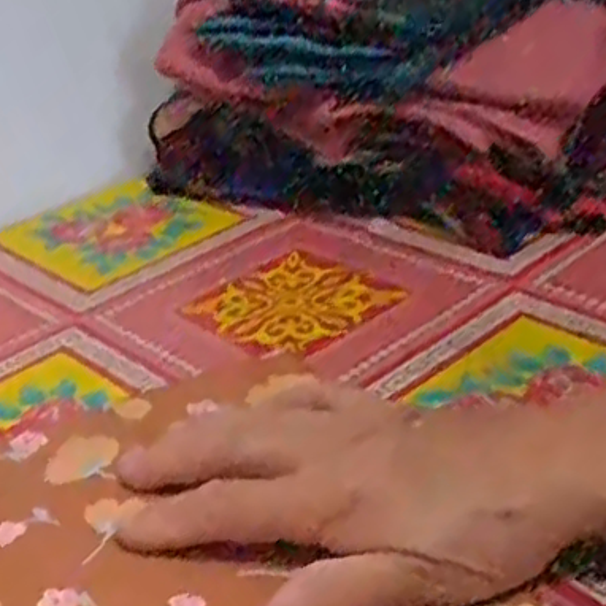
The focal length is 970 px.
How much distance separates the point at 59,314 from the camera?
1.596 feet

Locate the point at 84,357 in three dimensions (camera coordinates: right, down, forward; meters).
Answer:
(-0.104, 0.026, 0.452)

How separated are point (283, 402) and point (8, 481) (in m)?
0.11

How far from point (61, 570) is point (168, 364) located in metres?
0.14

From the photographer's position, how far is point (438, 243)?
529 mm

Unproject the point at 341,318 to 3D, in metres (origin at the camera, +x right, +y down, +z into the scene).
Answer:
(0.019, 0.007, 0.470)

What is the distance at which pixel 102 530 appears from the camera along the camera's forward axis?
1.112 ft

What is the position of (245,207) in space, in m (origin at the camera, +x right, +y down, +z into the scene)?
(-0.035, -0.057, 0.588)

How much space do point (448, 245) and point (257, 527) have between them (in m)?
0.25

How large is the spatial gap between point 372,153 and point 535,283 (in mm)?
118

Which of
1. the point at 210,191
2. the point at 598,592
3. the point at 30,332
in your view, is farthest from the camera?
the point at 210,191

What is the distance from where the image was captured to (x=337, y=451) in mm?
335

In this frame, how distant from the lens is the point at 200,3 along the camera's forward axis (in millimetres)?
573

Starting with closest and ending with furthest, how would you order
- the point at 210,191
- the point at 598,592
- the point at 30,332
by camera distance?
1. the point at 598,592
2. the point at 30,332
3. the point at 210,191

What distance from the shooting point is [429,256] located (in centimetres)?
52.8

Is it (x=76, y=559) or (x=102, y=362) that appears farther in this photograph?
(x=102, y=362)

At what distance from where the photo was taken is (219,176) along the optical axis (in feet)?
1.93

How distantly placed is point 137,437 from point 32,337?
4.45 inches

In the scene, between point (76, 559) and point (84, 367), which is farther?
point (84, 367)

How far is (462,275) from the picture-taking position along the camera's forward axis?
0.51 metres

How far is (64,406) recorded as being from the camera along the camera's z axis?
415 millimetres

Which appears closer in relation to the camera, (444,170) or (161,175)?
(444,170)

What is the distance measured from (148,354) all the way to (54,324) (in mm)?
62
